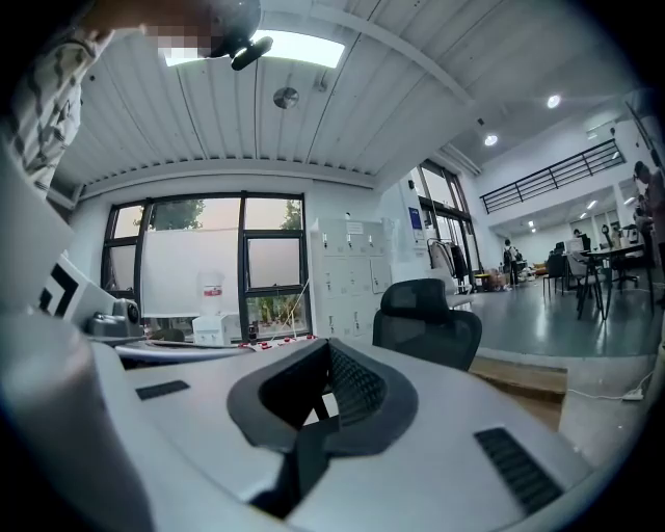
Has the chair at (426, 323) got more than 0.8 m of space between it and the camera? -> No
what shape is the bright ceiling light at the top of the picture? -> it's a long rectangular panel.
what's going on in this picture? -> it's a fisheye view of a bright office or workshop space with big windows, lockers, a black office chair and some desks and people further back.
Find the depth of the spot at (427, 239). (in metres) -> The depth is 3.00 m.
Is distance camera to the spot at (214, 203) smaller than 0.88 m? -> No
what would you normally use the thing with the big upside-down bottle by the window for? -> getting drinking water
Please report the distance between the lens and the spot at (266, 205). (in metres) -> It's about 2.30 m away.
